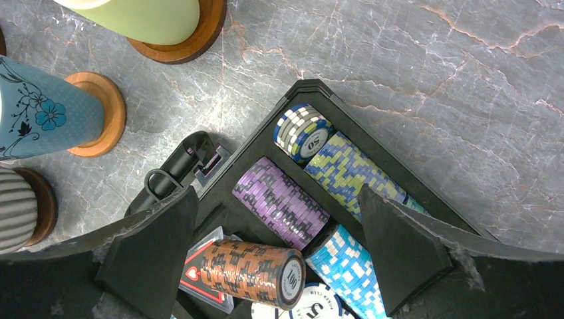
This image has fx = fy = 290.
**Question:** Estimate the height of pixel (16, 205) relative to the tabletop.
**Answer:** 40 mm.

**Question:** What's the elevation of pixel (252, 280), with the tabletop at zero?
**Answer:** 89 mm.

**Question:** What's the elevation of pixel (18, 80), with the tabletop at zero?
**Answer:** 98 mm.

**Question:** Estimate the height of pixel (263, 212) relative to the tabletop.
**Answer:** 67 mm.

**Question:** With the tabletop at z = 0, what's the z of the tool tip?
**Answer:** 124 mm.

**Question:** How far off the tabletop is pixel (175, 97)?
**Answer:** 0 mm.

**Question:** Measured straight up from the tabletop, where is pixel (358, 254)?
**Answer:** 62 mm.

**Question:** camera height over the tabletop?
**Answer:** 270 mm.

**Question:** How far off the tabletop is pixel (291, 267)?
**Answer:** 77 mm.

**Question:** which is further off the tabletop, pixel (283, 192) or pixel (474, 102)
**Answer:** Pixel (283, 192).

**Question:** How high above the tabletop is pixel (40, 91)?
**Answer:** 84 mm.

